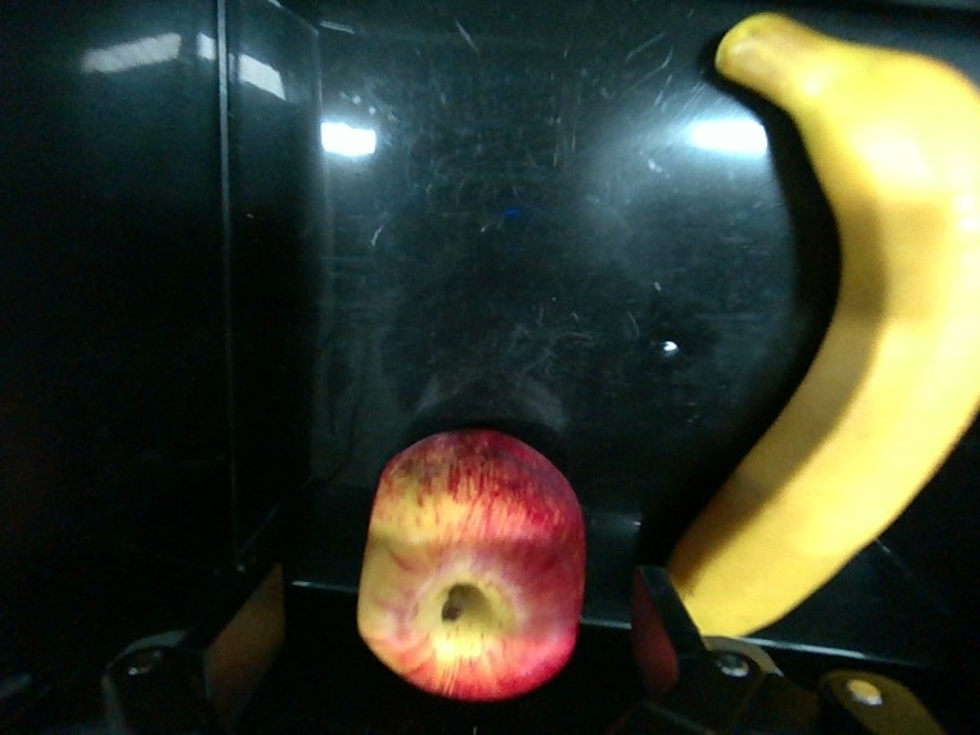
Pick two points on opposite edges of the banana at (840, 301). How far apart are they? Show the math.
True size ≈ 15.3 cm
Edges: (815, 590), (864, 46)
Apparent size = √((864 − 815)² + (590 − 46)²) = 546 px
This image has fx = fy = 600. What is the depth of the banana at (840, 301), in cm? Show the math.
Distance from the camera = focal length × true size ÷ apparent size = 600 × 15.3 ÷ 546 = 16.8 cm
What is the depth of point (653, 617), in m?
0.129
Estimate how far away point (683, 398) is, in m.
0.199
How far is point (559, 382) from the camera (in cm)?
20.1
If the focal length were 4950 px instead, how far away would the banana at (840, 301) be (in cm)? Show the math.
Distance from the camera = focal length × true size ÷ apparent size = 4950 × 15.3 ÷ 546 = 138.7 cm
